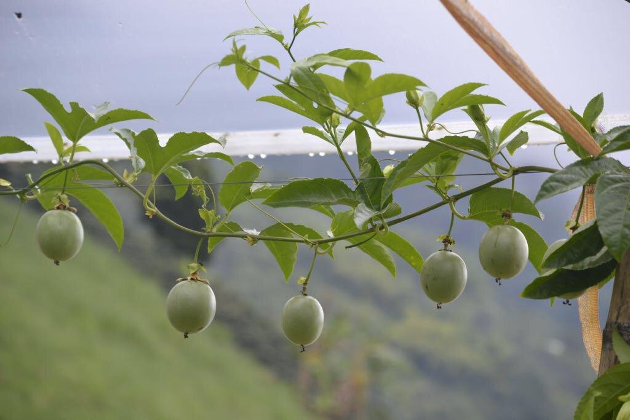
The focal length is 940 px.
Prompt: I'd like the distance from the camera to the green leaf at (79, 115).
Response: 45.1 inches

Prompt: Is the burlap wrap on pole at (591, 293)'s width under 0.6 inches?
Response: nope

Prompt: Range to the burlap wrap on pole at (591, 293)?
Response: 45.7 inches

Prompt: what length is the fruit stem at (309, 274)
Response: 2.3 inches

